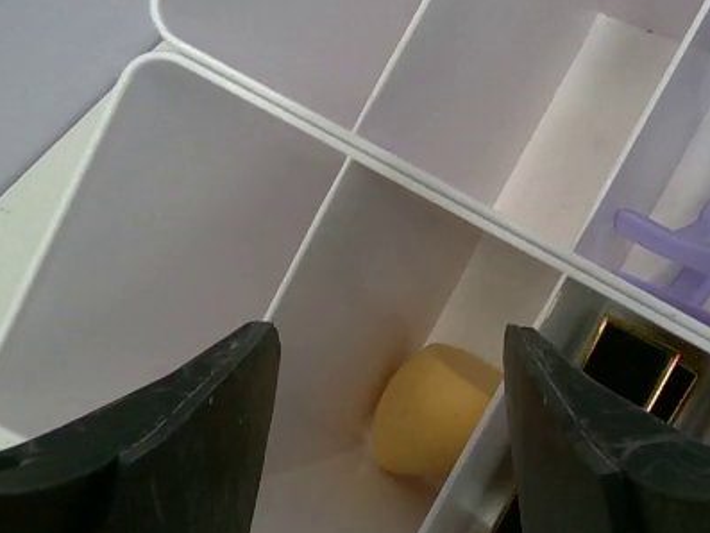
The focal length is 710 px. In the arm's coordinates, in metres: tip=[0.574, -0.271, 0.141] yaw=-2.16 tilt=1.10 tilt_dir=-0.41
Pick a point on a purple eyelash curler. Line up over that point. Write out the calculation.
Purple eyelash curler: pixel (709, 247)
Spot straight below the gripper: (489, 361)
Gap right in the image ≈ 0.067 m
Gap up in the image ≈ 0.024 m
Image right, in the arm's axes = (cos(yaw), sin(yaw)) = (cos(-2.16), sin(-2.16)) = (-0.556, -0.831)
Image up, in the arm's axes = (-sin(yaw), cos(yaw)) = (0.831, -0.556)
Move = gap right * image right + gap up * image up = 0.067 * (-0.556, -0.831) + 0.024 * (0.831, -0.556) = (-0.017, -0.069) m
Target = tip + move = (0.574, -0.271) + (-0.017, -0.069) = (0.557, -0.340) m
Distance to move = sqrt((-0.017)^2 + (-0.069)^2) = 0.071 m
Lined up before the move (within 0.02 m)? 0.071 >= 0.02, so no
